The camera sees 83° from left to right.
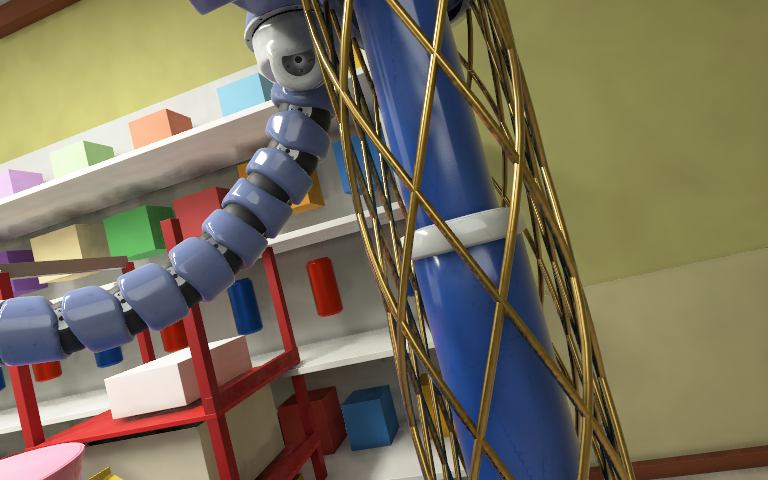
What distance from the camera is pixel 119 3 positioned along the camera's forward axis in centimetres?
250.3

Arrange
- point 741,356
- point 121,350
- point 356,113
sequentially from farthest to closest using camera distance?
point 121,350, point 741,356, point 356,113

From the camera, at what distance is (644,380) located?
1.900 m

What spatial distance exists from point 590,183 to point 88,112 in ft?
9.096

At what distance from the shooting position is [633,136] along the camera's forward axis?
189.8cm

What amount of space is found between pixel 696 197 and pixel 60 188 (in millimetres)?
2762

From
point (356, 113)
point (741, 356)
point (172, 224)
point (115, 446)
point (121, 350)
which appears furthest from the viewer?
point (121, 350)

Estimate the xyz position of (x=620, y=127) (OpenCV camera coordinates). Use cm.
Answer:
(103.4, -49.2, 190.9)

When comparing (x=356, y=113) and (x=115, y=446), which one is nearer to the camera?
(x=356, y=113)

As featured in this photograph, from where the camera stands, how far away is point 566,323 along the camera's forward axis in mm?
650

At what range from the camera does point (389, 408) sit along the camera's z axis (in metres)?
1.935

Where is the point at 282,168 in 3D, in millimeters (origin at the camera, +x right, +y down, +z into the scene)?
(-182, -128, 782)

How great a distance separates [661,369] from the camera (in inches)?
74.17

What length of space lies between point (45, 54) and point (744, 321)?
153.92 inches

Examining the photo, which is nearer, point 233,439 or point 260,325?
point 233,439

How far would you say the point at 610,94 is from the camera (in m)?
1.916

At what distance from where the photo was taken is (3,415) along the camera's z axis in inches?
94.29

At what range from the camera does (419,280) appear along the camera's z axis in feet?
1.592

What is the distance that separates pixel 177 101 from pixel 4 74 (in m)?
1.356

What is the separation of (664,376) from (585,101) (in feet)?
4.084

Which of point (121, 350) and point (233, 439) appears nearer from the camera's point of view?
point (233, 439)

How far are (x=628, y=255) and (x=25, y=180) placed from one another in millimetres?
3069

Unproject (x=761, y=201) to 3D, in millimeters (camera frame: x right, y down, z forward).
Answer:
(1549, -158, 1792)
